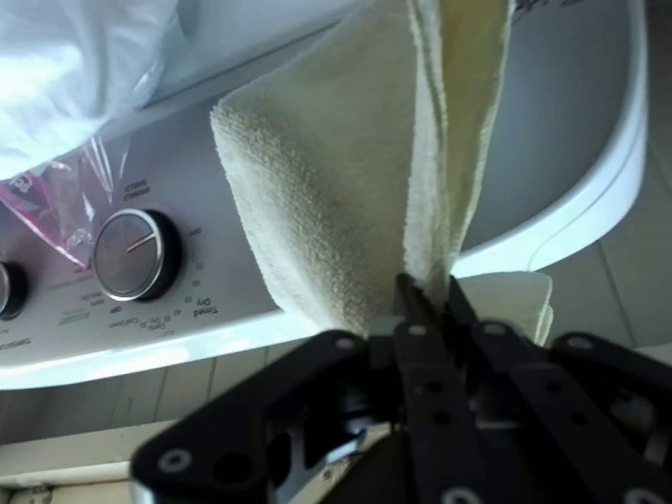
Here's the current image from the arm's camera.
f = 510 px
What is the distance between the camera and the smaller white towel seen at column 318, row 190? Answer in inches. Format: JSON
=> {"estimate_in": 7.7}
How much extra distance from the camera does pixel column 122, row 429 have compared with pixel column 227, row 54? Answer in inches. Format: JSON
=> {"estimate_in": 11.1}
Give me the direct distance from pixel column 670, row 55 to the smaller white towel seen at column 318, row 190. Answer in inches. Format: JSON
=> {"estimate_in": 22.8}
